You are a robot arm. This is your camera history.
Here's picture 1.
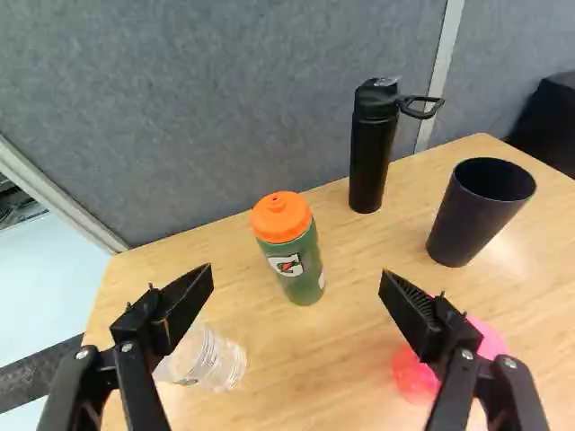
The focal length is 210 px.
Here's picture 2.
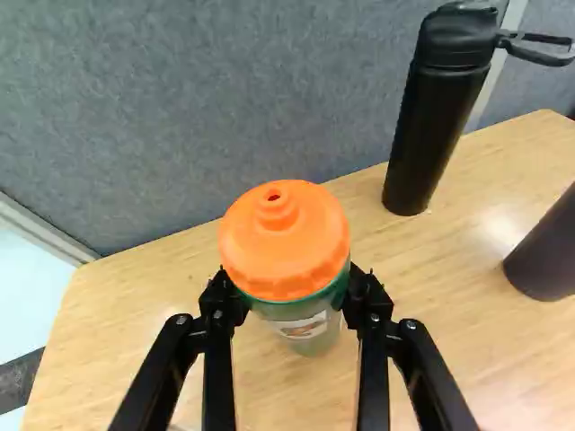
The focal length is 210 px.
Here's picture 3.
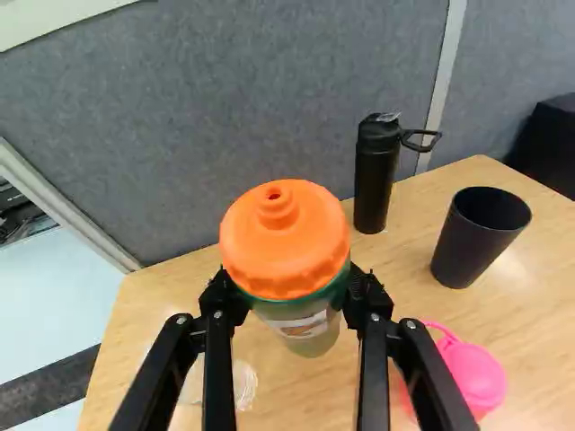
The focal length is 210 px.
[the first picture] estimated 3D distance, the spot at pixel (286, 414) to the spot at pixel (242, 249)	29.5 centimetres
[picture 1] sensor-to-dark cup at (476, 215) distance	26.6 centimetres
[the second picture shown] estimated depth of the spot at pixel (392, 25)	29.2 centimetres
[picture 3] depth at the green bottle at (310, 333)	14.1 centimetres
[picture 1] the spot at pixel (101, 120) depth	35.5 centimetres
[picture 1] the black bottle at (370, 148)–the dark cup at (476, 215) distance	18.1 centimetres
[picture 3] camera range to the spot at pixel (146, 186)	44.2 centimetres
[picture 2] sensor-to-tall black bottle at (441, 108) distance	21.6 centimetres
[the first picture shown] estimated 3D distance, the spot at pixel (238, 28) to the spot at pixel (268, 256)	36.1 centimetres
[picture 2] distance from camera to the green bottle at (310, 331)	13.6 centimetres
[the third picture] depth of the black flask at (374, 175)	38.3 centimetres
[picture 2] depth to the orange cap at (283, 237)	9.3 centimetres
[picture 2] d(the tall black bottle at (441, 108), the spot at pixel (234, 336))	35.7 centimetres
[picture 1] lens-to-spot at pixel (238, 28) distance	33.1 centimetres
